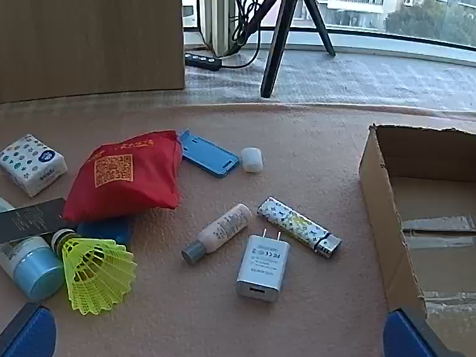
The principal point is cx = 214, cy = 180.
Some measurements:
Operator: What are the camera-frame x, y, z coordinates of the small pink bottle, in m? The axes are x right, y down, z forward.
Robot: 0.000, 0.031, 0.335
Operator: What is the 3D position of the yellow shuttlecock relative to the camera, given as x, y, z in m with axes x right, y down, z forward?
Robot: -0.096, 0.060, 0.293
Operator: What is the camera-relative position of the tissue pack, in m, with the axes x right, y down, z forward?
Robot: -0.200, -0.034, 0.384
